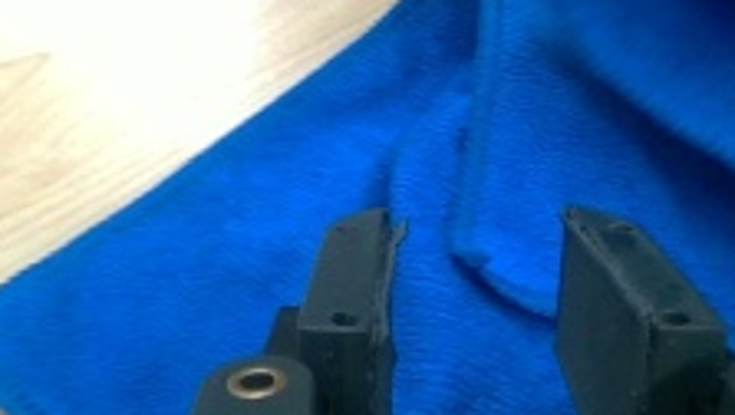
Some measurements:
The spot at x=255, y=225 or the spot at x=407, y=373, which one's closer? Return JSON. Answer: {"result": "spot at x=407, y=373"}
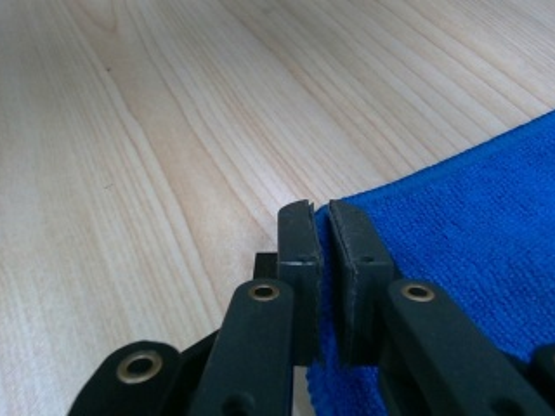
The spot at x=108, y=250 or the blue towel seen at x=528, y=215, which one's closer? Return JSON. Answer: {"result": "blue towel seen at x=528, y=215"}
